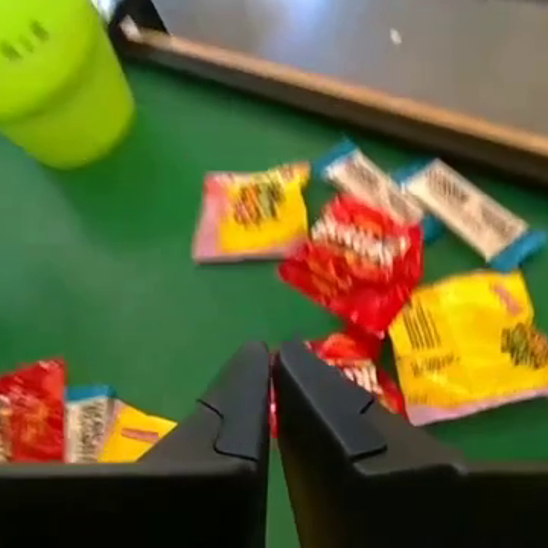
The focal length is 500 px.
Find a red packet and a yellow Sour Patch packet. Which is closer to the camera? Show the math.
Red packet: at (352, 267), depth ~ 29.7 cm
Yellow Sour Patch packet: at (478, 363), depth ~ 25.4 cm
Compare the depths: 25.4 < 29.7
Closer to the camera: yellow Sour Patch packet
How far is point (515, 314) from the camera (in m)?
0.258
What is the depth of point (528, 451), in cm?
23.7
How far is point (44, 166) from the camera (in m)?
0.462
